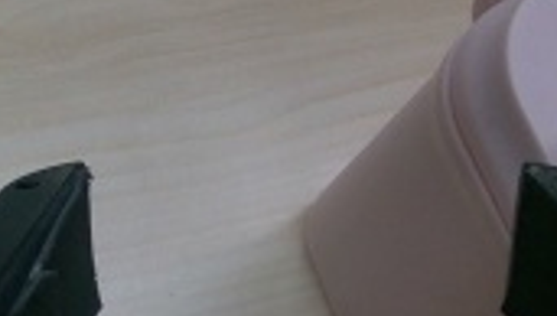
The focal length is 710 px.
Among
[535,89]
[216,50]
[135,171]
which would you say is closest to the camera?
[535,89]

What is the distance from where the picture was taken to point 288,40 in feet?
0.989

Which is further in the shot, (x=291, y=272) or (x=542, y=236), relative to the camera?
(x=291, y=272)

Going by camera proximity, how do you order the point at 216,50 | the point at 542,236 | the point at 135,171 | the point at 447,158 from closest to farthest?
the point at 542,236
the point at 447,158
the point at 135,171
the point at 216,50

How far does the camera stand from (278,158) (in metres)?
0.282

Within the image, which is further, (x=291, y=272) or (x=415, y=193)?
(x=291, y=272)

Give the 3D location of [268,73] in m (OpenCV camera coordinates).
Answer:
(-0.005, -0.035, 0.294)

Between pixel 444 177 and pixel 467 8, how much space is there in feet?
0.584

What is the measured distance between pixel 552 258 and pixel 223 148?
0.195 m

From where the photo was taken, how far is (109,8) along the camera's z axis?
28.4 centimetres

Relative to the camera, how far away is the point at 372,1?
0.320 m

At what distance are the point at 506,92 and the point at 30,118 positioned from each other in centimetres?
17.6

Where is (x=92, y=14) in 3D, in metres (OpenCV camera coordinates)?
(-0.075, -0.058, 0.281)

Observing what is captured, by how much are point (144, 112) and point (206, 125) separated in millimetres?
25

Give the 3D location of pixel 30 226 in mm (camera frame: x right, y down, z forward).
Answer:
(-29, 8, 81)

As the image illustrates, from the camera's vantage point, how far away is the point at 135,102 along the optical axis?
0.273m

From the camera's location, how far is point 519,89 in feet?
0.503

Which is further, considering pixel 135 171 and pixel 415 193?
pixel 135 171

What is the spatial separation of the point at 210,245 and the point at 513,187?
0.132 meters

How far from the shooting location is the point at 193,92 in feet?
0.924

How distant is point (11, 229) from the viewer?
0.080 meters

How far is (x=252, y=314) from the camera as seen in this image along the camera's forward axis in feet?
0.846

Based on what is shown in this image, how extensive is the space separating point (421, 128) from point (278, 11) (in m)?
0.139
